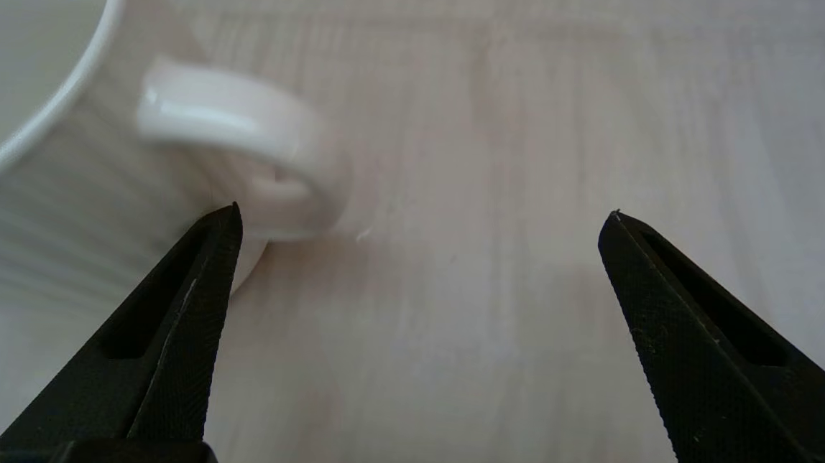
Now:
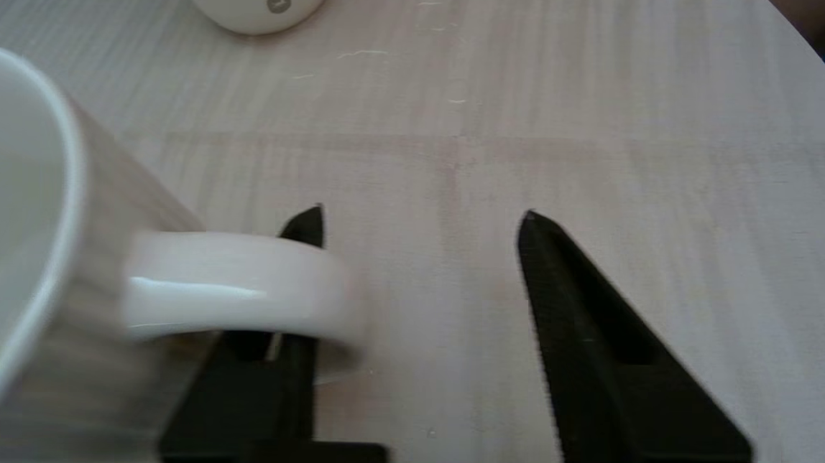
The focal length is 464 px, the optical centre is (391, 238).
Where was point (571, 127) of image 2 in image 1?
[598, 11]
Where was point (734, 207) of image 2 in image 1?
[745, 83]
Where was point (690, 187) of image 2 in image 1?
[705, 65]
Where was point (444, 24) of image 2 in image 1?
out of view
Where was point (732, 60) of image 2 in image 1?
out of view
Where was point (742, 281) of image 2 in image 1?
[745, 145]
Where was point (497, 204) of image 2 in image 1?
[524, 77]
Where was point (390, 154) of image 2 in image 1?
[427, 33]
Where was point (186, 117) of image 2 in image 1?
out of view
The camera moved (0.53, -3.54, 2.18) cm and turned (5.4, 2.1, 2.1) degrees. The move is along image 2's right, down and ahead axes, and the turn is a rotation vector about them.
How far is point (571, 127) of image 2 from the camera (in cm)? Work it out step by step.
Match in image 1: (598, 11)
Lens distortion: small
Corrected for the turn = (598, 11) rotated by (-5.4, -2.1, -2.1) degrees = (563, 59)
Disparity in y = 59 − 127 = -68 px
Pixels from centre = 59 − 238 = -179 px
Depth = (focal length × move down − pixels from centre × move ahead) ÷ disparity = (464 × (-3.54) − (-179) × 2.18) ÷ (-68) = (-1642.56 − (-390.22)) ÷ (-68) = -1252.34 ÷ (-68) = 18.4 cm
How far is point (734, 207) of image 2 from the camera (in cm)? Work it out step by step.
Match in image 1: (745, 83)
Lens distortion: small
Corrected for the turn = (745, 83) rotated by (-5.4, -2.1, -2.1) degrees = (705, 122)
Disparity in y = 122 − 207 = -85 px
Pixels from centre = 122 − 238 = -116 px
Depth = (focal length × move down − pixels from centre × move ahead) ÷ disparity = (464 × (-3.54) − (-116) × 2.18) ÷ (-85) = (-1642.56 − (-252.88)) ÷ (-85) = -1389.68 ÷ (-85) = 16.3 cm
